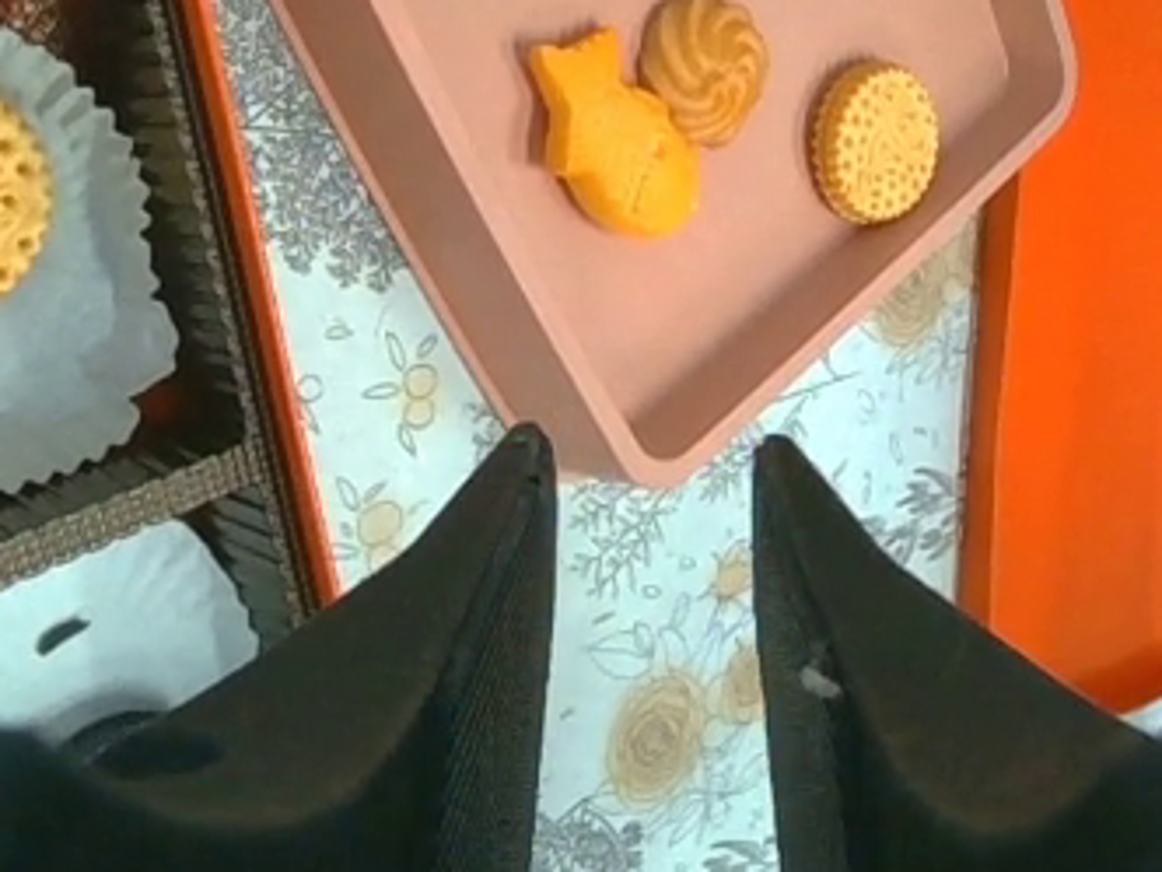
Query: How wide does the swirl @ (698, 36) measure?
(A) 0.035 m (B) 0.018 m (C) 0.009 m (D) 0.005 m
Result: A
